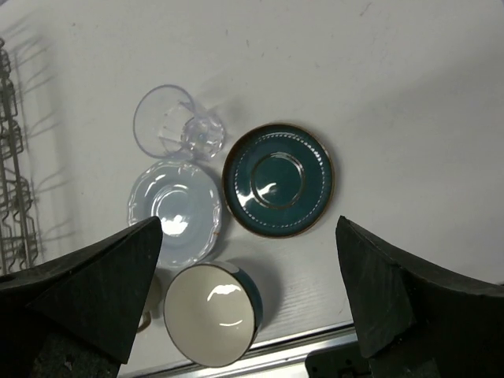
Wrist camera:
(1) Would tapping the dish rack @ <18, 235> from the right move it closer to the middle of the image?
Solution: No
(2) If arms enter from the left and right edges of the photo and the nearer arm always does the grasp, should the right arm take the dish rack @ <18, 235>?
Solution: No
